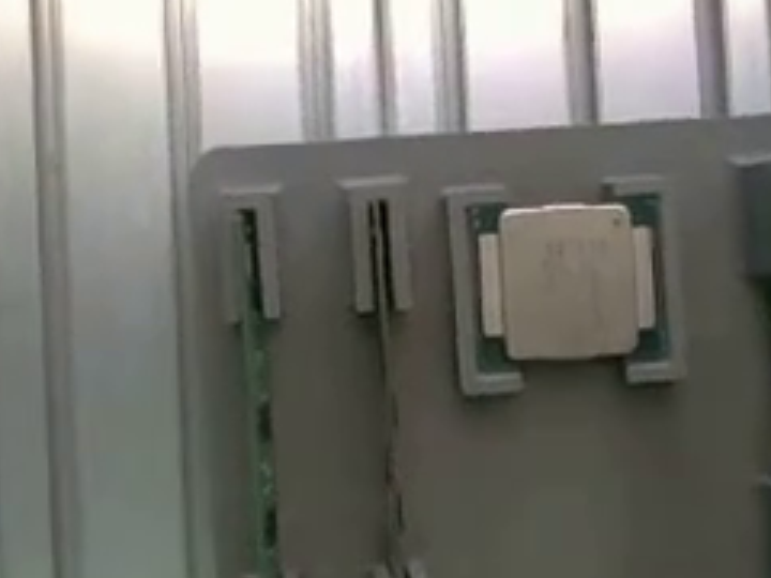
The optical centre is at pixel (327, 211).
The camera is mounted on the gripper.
> What translation vector, in cm, points from the camera to the square silver processor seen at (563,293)? Axes: x forward, y right, z up.
(35.7, 6.6, -2.3)
